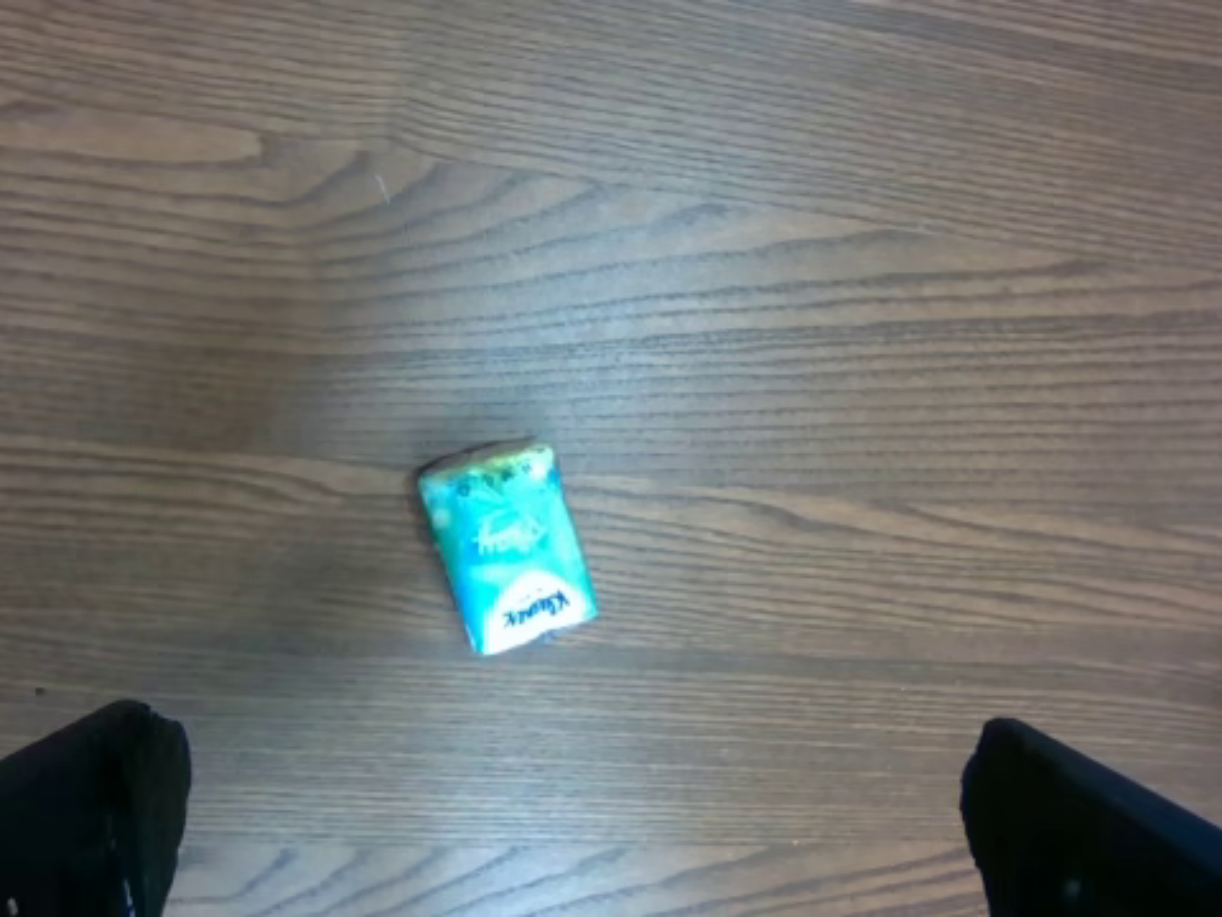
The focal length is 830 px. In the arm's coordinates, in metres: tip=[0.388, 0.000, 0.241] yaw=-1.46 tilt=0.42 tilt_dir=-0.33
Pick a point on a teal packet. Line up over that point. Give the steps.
Teal packet: pixel (495, 497)
Where the gripper would land: (457, 509)
Gap right in the picture ~ 0.014 m
Gap up in the picture ~ 0.005 m
Picture right, in the arm's axes = (cos(yaw), sin(yaw)) = (cos(-1.46), sin(-1.46)) = (0.111, -0.994)
Picture up, in the arm's axes = (-sin(yaw), cos(yaw)) = (0.994, 0.111)
Move = gap right * picture right + gap up * picture up = 0.014 * (0.111, -0.994) + 0.005 * (0.994, 0.111) = (0.007, -0.013) m
New position = tip + move = (0.388, 0.000) + (0.007, -0.013) = (0.395, -0.013) m
Distance to move = sqrt(0.007**2 + (-0.013)**2) = 0.015 m
Lined up already (within 0.02 m)? 0.015 < 0.02, so yes
